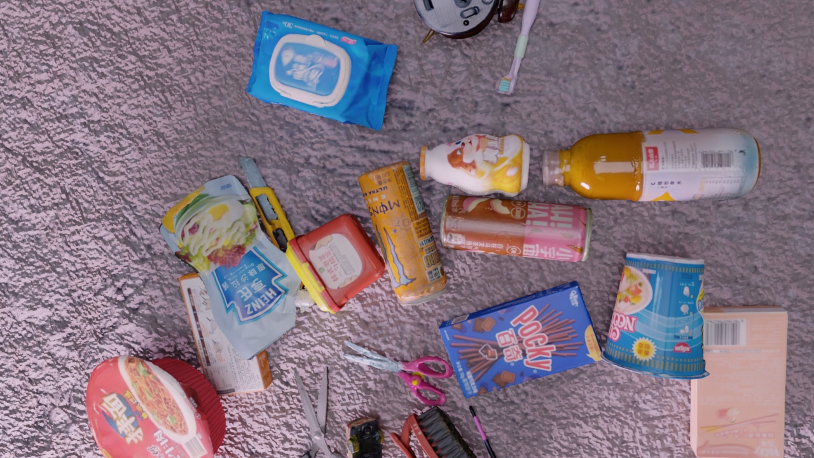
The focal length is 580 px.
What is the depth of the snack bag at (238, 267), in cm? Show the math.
Opposite edges: (189, 193), (279, 337)
Actual size ≈ 18.9 cm
Apparent size = √((279 - 189)² + (337 - 193)²) = 170 px
Distance = focal length · actual size / apparent size = 580 · 18.9 / 170 = 64.5 cm
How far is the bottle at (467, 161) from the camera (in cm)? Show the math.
Opposite edges: (419, 163), (528, 165)
Actual size ≈ 11.1 cm
Apparent size = √((528 - 419)² + (165 - 163)²) = 109 px
Distance = focal length · actual size / apparent size = 580 · 11.1 / 109 = 59.1 cm
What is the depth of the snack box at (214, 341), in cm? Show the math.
Opposite edges: (196, 273), (229, 394)
Actual size ≈ 14.9 cm
Apparent size = √((229 - 196)² + (394 - 273)²) = 125 px
Distance = focal length · actual size / apparent size = 580 · 14.9 / 125 = 69.1 cm
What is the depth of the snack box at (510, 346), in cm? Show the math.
Opposite edges: (450, 363), (591, 319)
Actual size ≈ 16.0 cm
Apparent size = √((591 - 450)² + (363 - 319)²) = 148 px
Distance = focal length · actual size / apparent size = 580 · 16.0 / 148 = 62.7 cm
